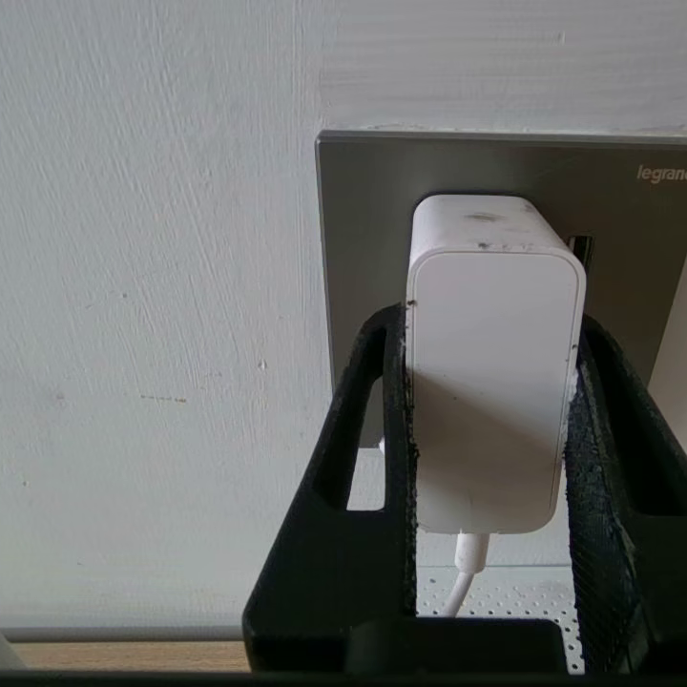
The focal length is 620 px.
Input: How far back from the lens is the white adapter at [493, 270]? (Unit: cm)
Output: Approximately 10.4cm.
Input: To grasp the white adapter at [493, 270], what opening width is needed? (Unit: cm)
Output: Approximately 3.0cm.
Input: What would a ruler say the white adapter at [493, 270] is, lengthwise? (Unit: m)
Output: Approximately 0.071m.
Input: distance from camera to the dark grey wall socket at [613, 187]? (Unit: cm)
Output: Approximately 14.1cm.
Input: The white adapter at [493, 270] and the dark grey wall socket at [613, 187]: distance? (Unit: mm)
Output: Approximately 54mm.
